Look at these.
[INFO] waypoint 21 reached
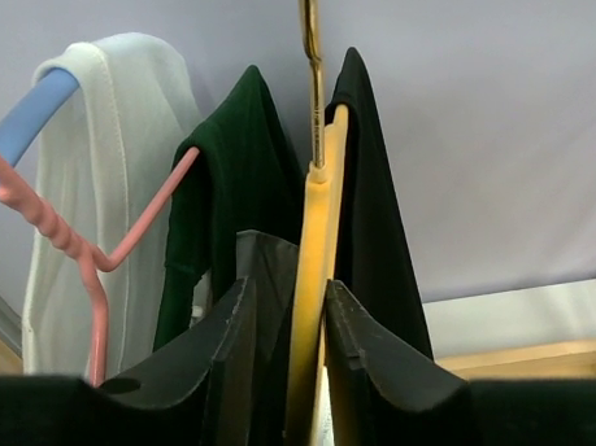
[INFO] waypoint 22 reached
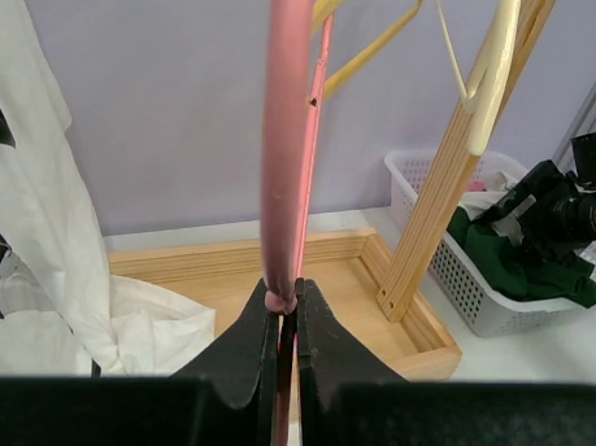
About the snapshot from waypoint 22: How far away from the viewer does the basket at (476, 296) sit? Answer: 25.7 inches
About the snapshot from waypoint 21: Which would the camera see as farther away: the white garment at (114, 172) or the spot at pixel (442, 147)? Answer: the spot at pixel (442, 147)
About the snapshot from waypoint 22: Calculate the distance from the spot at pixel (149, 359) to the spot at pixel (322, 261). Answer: 11.9 inches
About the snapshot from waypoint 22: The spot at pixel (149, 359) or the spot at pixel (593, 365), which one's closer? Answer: the spot at pixel (149, 359)
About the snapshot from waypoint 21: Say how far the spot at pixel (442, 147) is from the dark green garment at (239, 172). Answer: 9.8 inches
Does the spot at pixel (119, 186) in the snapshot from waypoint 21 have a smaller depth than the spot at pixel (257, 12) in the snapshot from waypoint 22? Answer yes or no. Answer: yes
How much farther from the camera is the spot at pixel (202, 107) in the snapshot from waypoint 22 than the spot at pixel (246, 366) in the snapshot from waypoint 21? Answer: 20.7 inches
